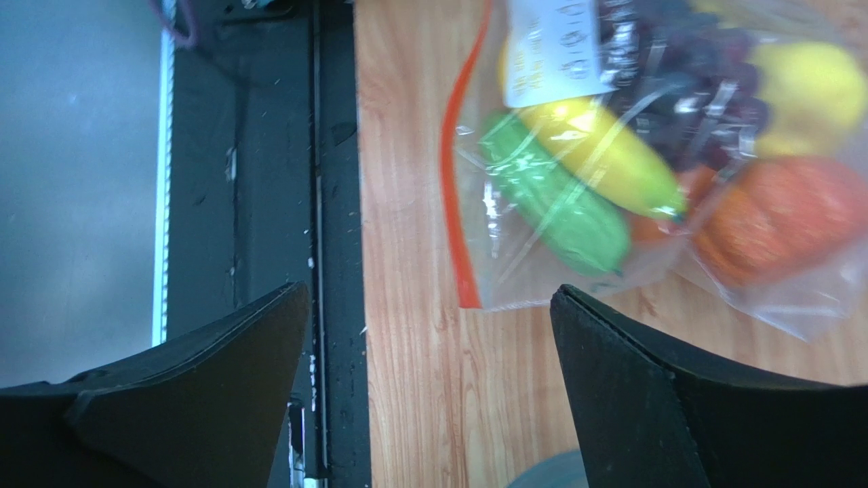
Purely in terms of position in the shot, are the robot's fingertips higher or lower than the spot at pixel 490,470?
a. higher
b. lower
a.
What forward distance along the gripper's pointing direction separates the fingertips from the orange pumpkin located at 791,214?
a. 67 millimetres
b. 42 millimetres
a.
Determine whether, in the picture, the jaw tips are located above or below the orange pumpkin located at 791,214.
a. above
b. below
b.
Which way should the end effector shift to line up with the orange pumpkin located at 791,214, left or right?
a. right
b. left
a.
